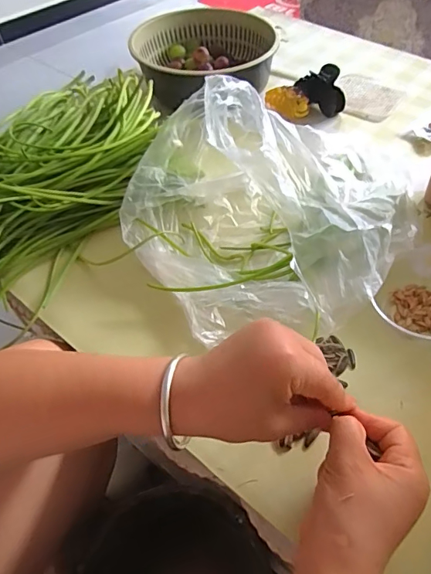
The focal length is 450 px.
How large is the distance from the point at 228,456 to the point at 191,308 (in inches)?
5.88

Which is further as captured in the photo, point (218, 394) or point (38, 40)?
point (38, 40)

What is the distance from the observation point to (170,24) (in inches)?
31.00

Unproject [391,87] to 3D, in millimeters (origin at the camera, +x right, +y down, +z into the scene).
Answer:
(300, -336, 738)

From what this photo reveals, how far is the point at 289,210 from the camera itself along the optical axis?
1.529 feet

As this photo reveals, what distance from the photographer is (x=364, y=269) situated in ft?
1.332

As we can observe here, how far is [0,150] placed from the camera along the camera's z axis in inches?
21.62

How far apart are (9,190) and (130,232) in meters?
0.132

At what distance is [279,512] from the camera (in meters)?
0.340

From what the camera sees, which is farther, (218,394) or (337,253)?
(337,253)

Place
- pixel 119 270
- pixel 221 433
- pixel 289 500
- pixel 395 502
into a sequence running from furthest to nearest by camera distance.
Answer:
pixel 119 270, pixel 289 500, pixel 221 433, pixel 395 502

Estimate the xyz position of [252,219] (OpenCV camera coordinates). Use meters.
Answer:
(0.049, -0.083, 0.551)

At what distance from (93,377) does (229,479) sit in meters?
0.139

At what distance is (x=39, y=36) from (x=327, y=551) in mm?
2582

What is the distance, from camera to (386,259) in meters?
0.422

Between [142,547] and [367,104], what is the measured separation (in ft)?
2.362

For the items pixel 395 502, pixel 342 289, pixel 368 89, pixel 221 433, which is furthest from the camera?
pixel 368 89

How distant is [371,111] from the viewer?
68.8cm

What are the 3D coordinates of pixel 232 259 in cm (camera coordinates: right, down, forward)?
(2.2, -3.0, 51.1)

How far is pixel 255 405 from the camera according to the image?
281 mm

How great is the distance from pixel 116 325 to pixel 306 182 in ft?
0.847

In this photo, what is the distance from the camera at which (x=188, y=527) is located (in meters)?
0.617

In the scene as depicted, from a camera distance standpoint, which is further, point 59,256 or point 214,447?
point 59,256
